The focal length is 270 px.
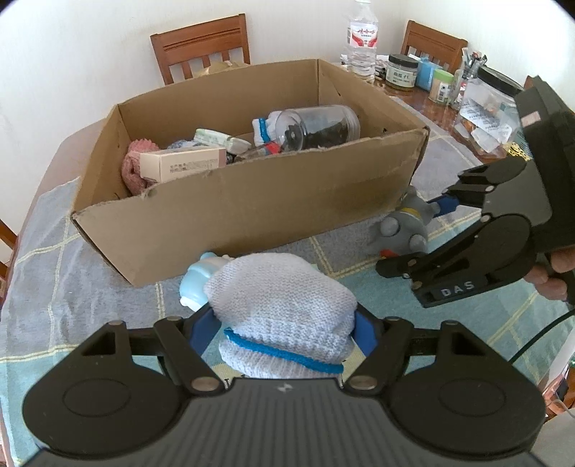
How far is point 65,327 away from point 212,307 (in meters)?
0.198

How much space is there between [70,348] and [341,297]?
24.6 centimetres

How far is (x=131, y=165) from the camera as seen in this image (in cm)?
24.3

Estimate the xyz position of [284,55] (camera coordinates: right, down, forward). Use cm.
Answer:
(0.0, -83.1, 98.5)

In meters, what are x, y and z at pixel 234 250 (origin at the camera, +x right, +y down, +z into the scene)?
(-0.043, 0.008, 0.224)

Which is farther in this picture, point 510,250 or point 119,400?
point 510,250

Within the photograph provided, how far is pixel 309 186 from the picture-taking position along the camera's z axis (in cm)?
18.9

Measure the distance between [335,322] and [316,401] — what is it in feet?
0.220

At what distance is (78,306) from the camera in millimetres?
204

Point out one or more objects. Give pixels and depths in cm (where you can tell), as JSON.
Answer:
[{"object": "water bottle", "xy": [363, 39]}, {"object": "light blue figurine", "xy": [196, 283], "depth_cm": 18.0}]

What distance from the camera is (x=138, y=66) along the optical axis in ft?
2.558

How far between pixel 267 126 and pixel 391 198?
18.1cm

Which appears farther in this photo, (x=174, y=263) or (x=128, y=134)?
(x=128, y=134)

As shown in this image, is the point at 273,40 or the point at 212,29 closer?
the point at 212,29

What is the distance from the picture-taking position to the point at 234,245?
217mm

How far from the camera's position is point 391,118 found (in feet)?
0.748

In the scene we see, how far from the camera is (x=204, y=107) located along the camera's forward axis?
30.8cm

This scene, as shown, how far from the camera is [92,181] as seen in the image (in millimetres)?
175
